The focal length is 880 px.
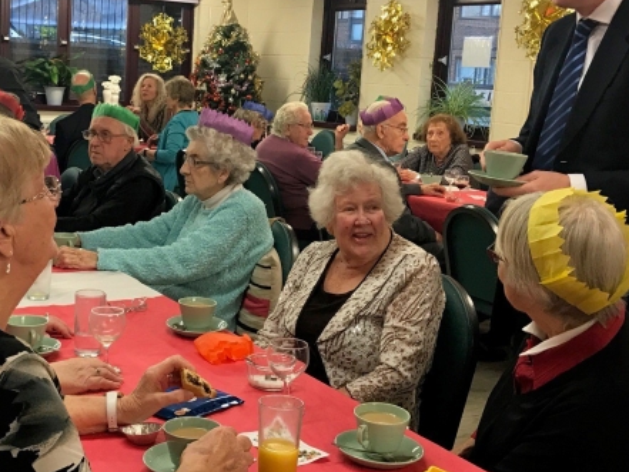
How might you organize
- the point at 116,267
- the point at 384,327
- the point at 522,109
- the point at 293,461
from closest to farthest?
1. the point at 293,461
2. the point at 384,327
3. the point at 116,267
4. the point at 522,109

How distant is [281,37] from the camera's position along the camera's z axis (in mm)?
11051

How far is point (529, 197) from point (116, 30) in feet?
31.8

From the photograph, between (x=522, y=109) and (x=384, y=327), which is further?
(x=522, y=109)

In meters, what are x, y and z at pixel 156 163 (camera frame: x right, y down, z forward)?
(-1.13, -0.52, 6.22)

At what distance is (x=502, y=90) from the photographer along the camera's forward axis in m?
8.43

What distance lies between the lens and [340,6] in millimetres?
10405

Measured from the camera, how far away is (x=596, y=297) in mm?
1780

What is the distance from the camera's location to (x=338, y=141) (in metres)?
8.71

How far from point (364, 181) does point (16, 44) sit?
28.0ft

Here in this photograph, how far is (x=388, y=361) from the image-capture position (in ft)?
7.86

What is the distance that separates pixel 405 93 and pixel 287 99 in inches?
86.1

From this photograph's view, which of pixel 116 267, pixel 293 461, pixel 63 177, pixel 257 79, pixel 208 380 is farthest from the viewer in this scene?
pixel 257 79

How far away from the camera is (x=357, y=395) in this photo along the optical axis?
92.9 inches

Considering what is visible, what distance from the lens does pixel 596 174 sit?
2.22 metres

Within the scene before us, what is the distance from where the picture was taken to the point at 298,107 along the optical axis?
6.07m

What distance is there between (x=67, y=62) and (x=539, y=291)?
950cm

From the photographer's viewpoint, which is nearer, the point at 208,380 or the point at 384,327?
the point at 208,380

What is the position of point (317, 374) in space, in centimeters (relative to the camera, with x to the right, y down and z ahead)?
(1, 42, 271)

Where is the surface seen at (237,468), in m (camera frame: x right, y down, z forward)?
(-0.13, 0.39, 1.50)

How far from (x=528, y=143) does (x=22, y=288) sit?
166 centimetres

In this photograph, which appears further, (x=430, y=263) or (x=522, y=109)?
(x=522, y=109)

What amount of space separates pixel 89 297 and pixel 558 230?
1146 mm
